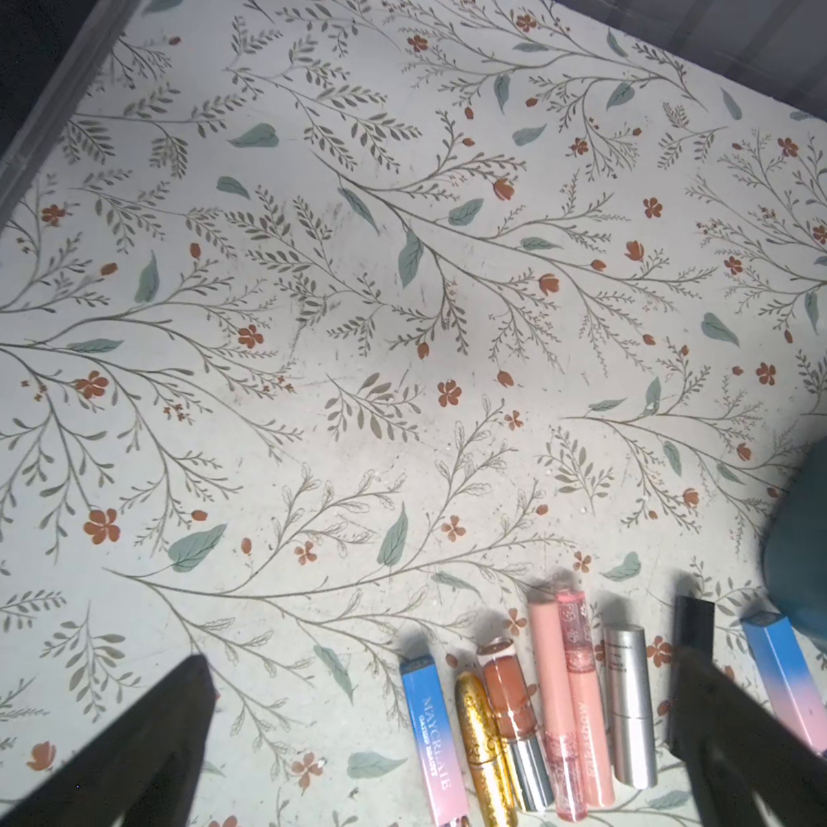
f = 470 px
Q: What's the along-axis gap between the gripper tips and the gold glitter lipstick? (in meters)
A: 0.073
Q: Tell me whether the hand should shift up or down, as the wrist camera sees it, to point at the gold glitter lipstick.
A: down
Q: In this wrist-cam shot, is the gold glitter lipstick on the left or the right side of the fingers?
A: right
